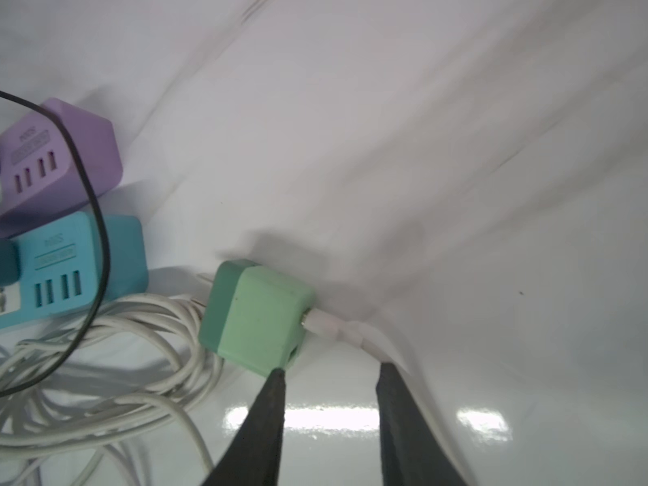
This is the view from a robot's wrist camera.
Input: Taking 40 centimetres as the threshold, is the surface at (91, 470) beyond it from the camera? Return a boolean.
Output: False
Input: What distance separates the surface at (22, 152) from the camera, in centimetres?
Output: 16.4 centimetres
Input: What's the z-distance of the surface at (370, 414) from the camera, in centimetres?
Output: 13.7 centimetres
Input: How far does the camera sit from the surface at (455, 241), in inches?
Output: 5.1 inches
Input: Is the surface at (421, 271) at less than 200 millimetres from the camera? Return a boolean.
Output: True
